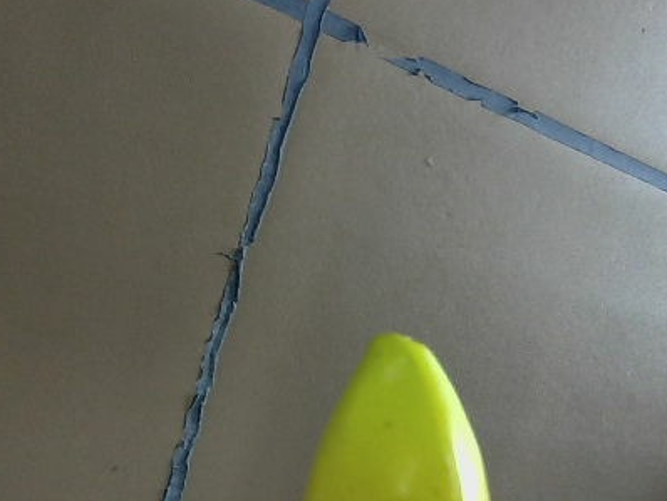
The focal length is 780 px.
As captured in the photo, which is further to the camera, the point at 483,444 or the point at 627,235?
the point at 627,235

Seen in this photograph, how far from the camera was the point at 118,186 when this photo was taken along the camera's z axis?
0.993ft

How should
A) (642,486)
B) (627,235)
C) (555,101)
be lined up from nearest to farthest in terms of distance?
(555,101), (627,235), (642,486)

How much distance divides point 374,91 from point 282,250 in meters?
0.09

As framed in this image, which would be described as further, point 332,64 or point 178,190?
point 332,64

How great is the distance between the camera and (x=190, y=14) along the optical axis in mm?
307

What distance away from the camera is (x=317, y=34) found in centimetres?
33.7

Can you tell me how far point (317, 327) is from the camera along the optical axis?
358mm

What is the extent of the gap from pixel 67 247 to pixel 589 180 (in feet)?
0.93

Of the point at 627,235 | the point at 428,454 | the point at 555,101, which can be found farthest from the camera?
the point at 627,235

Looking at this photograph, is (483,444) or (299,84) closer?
(299,84)

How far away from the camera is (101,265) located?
0.30 m

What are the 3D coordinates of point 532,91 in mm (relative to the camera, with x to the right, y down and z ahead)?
(104, -83, 404)

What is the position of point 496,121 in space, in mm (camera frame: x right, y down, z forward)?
(83, -66, 395)

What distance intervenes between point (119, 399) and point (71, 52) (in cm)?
13.7

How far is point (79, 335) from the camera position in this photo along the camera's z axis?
11.94 inches

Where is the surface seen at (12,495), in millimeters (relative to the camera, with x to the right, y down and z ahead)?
(-121, 92, 299)

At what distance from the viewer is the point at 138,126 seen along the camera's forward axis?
0.30 metres

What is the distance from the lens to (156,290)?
0.32 metres

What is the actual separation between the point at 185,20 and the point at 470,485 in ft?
0.75

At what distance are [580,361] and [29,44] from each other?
13.14 inches

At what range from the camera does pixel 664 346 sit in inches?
19.17
